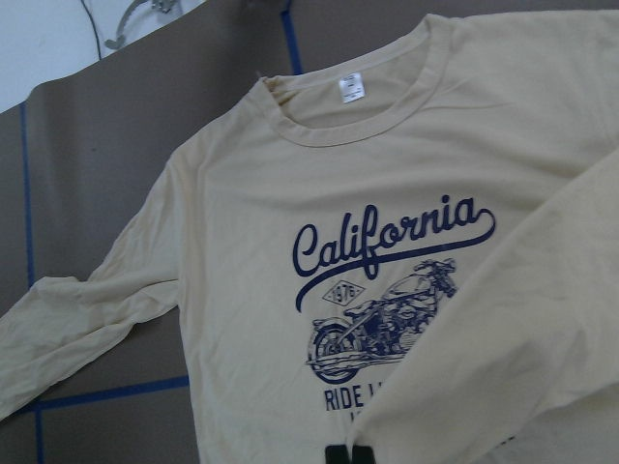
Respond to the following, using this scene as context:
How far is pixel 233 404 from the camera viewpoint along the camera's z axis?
1.353 ft

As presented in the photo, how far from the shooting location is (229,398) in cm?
41.4

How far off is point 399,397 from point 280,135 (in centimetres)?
29.9

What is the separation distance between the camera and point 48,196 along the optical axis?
55.9 cm

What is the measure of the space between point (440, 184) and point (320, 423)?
0.226 metres

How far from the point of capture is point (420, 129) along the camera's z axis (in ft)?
1.270

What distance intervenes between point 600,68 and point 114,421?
0.549m

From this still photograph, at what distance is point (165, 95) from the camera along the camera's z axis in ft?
1.671

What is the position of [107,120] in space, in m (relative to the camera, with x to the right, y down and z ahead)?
(-0.245, -0.133, 0.540)

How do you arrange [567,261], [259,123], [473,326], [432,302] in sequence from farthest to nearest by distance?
[259,123]
[432,302]
[567,261]
[473,326]

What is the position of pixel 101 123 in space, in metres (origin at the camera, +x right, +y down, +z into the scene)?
(-0.255, -0.131, 0.543)

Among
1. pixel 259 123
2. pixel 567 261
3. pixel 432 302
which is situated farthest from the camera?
pixel 259 123

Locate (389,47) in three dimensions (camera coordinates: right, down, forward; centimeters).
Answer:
(7.2, -16.8, 41.0)

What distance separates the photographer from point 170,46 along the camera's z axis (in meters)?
0.518

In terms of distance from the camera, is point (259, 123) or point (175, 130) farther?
point (175, 130)

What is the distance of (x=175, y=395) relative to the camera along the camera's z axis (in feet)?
1.452

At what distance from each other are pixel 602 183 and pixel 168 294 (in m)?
0.393

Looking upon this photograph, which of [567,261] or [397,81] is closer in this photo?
[567,261]

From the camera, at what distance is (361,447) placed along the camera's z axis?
0.188 m

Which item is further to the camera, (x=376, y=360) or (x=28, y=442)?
(x=28, y=442)

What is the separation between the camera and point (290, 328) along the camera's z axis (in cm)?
40.1

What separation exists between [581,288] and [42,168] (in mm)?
603

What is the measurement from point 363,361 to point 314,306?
0.062m
